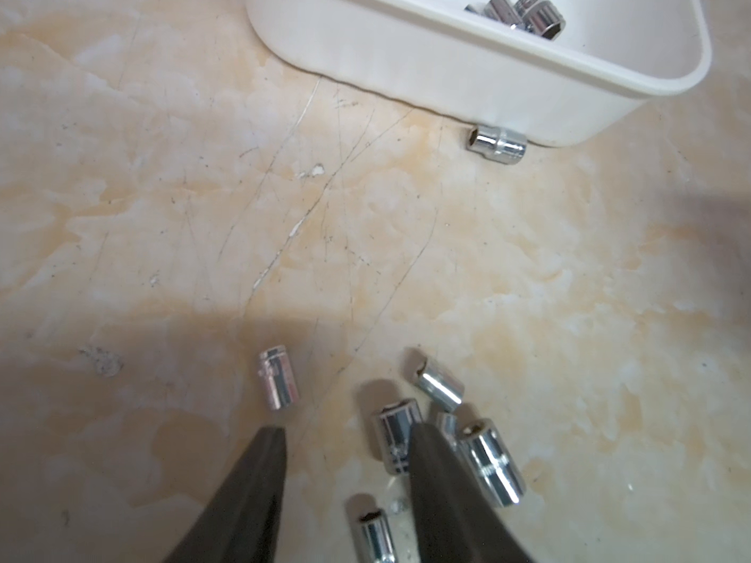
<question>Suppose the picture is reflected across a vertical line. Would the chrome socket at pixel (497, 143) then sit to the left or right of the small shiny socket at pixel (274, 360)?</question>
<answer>Left</answer>
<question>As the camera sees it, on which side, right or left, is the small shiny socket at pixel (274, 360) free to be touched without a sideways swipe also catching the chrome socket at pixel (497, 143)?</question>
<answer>Left</answer>
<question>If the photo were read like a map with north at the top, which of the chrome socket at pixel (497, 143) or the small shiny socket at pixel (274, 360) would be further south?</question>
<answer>The small shiny socket</answer>
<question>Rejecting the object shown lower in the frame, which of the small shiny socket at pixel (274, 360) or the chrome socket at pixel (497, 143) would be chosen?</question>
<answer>The chrome socket</answer>
